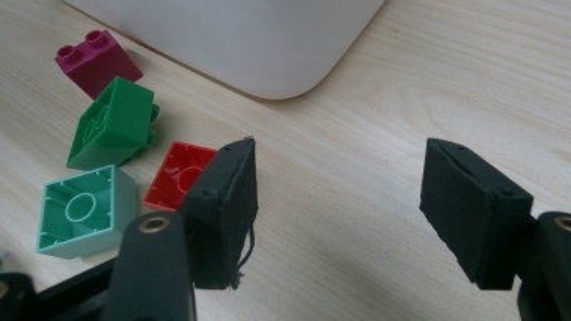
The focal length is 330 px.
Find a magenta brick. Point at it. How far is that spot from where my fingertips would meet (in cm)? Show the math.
Where the fingertips would meet: pixel (337, 159), depth: about 11.2 cm
Magenta brick: pixel (92, 61), depth: about 17.8 cm
Ahead = object depth - fingertip depth = 17.8 - 11.2 = 6.6 cm
Right of the fingertips: about -12.8 cm
Down from the fingertips: about -5.0 cm
Straight-line distance = sqrt(ahead^2 + right^2 + down^2) = sqrt(6.6^2 + (-12.8)^2 + (-5.0)^2) = 15.2 cm
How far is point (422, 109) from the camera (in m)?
0.180
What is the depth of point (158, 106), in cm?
17.5
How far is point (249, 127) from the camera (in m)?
0.182
